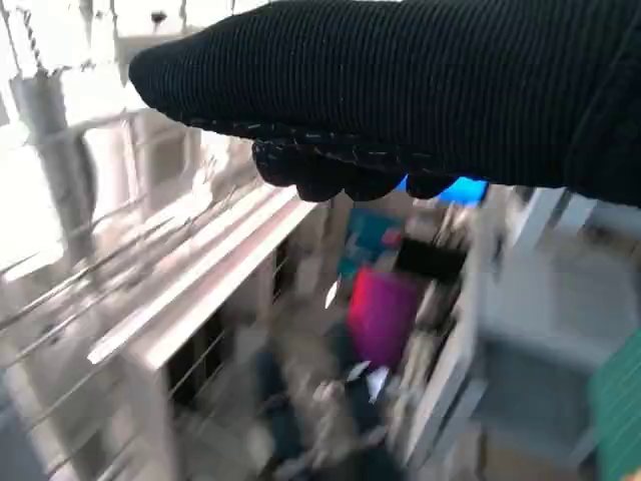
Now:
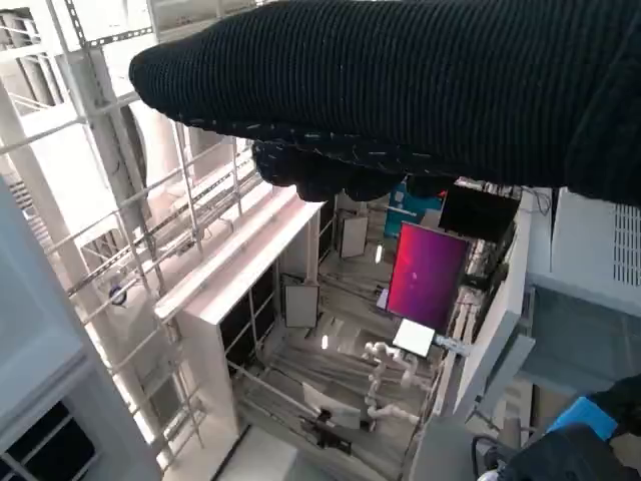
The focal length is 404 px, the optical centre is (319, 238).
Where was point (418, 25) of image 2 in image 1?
on the gripper
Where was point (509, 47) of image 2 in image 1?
on the gripper
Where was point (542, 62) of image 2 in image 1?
on the gripper
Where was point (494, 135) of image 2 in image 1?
on the gripper
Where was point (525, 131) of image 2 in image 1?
on the gripper
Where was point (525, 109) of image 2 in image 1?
on the gripper
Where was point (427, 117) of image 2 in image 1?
on the gripper
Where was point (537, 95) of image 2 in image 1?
on the gripper
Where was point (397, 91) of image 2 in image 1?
on the gripper
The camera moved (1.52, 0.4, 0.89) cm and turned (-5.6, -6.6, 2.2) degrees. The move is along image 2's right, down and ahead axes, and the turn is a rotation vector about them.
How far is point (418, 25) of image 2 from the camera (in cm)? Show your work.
In image 1: it moves with the camera, so can't triangulate
Depth by eye ≈ 5.9 cm
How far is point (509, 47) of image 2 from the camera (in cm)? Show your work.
In image 1: it moves with the camera, so can't triangulate
Depth by eye ≈ 5.4 cm
